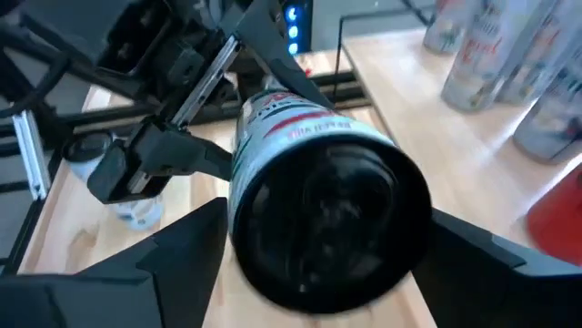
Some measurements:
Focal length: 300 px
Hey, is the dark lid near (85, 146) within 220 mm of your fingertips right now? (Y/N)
N
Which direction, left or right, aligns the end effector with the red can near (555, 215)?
right
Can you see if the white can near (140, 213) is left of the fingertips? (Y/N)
Y
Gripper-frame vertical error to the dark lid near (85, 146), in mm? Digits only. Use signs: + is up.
-47
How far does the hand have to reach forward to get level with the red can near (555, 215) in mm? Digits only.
103
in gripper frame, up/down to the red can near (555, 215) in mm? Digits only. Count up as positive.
-64
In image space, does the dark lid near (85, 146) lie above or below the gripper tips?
above
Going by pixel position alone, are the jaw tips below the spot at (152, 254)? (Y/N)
N
